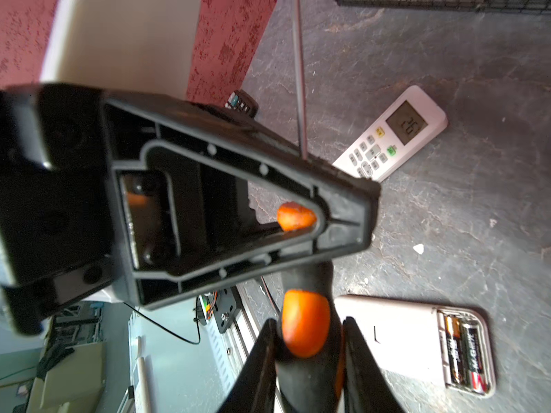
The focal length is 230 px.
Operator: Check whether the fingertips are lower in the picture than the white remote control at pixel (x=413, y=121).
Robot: yep
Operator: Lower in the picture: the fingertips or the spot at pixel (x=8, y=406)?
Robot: the spot at pixel (x=8, y=406)
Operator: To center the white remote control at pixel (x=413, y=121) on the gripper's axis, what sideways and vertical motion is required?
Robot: right 108 mm / up 50 mm
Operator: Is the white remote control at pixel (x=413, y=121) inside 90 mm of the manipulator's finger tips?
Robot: nope
